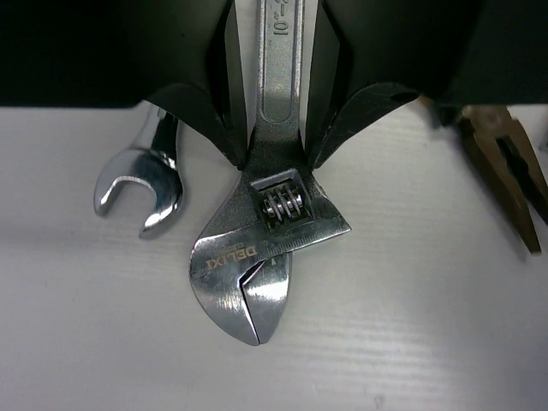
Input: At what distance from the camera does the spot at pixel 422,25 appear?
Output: 1.2 in
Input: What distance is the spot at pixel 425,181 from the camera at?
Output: 5.8 in
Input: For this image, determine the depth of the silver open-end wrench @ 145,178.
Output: 5.7 in
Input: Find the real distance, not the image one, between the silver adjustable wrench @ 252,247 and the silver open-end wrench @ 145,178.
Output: 2.2 in
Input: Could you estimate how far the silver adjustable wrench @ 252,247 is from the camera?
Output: 5.1 in
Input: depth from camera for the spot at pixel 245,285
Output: 5.0 in
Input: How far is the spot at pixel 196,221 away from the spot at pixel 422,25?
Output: 5.0 in
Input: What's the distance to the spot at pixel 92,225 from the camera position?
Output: 5.7 in
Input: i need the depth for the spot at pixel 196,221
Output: 5.7 in
